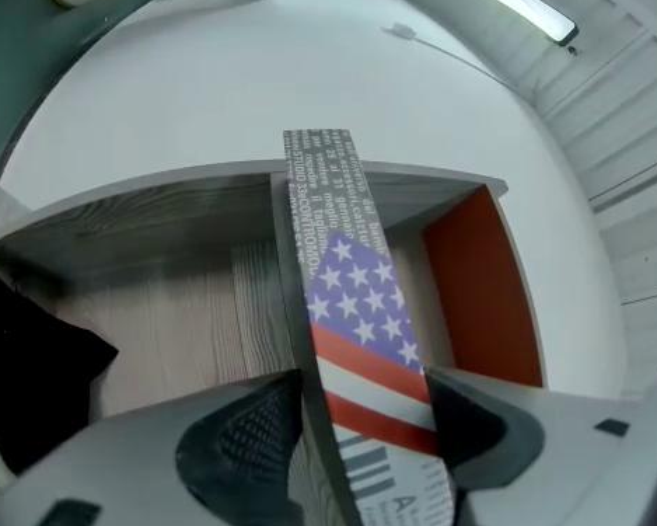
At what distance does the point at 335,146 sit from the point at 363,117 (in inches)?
15.55

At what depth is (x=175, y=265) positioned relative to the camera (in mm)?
232

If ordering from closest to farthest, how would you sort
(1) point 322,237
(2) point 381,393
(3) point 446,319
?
(2) point 381,393 → (1) point 322,237 → (3) point 446,319

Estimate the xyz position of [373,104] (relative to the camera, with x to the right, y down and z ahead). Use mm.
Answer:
(96, -381, 429)

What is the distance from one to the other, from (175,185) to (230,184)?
3.8cm

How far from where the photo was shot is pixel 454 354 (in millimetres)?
265

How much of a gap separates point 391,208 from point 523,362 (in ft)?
0.75

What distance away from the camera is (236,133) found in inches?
12.99

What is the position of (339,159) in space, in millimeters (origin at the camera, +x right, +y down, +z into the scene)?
(5, -56, 107)

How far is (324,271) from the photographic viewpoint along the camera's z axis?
3.54 inches

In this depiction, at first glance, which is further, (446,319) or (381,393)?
(446,319)

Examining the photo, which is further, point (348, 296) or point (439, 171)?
point (439, 171)

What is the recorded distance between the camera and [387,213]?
0.23 meters

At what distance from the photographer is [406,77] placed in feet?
1.72

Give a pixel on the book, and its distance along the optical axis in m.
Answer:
[342, 270], 0.090 m

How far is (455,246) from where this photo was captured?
24.7 cm

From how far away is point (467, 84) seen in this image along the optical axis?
25.84 inches

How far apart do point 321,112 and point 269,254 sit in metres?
0.33
